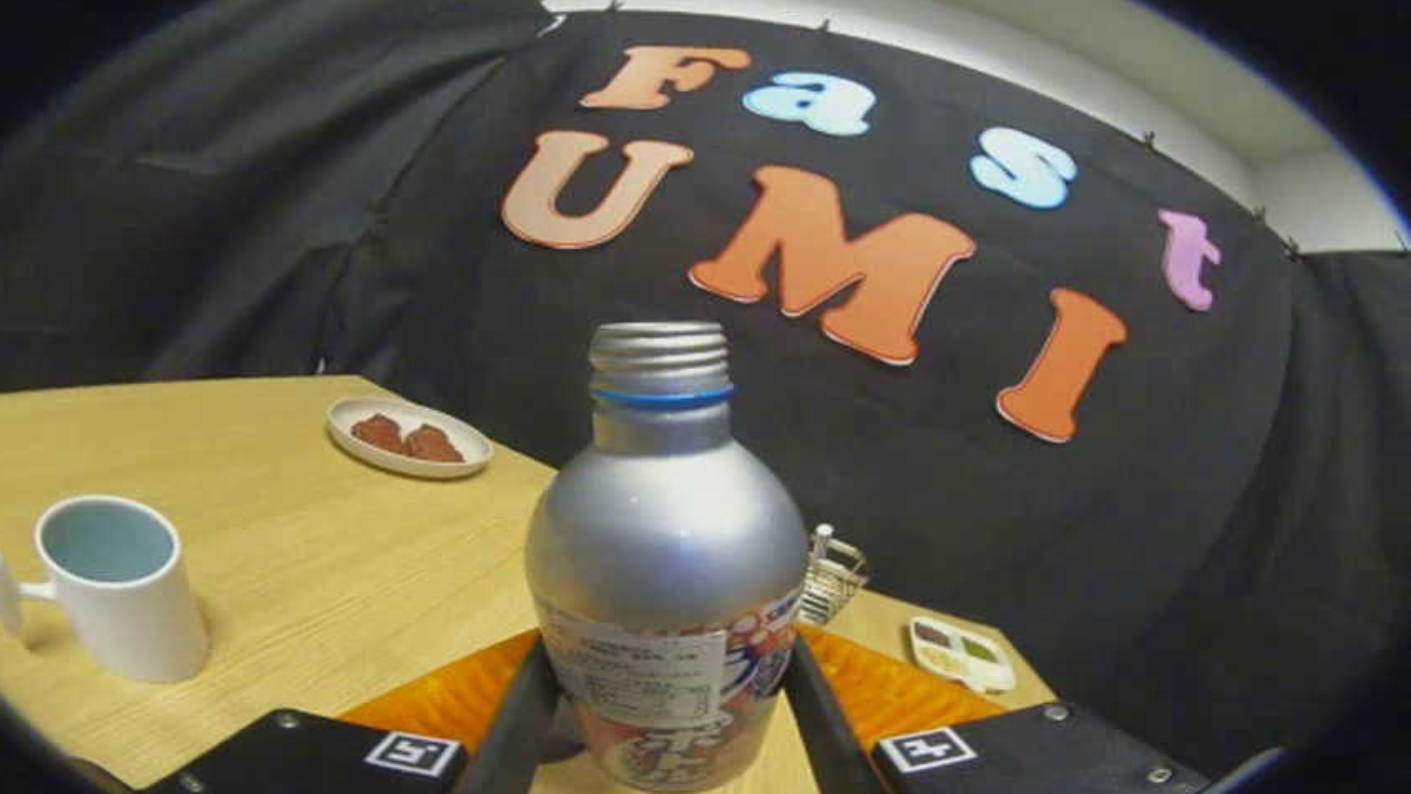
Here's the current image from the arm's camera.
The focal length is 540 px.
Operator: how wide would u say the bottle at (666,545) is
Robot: 6.0 centimetres
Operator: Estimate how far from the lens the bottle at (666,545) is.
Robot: 10.0 centimetres
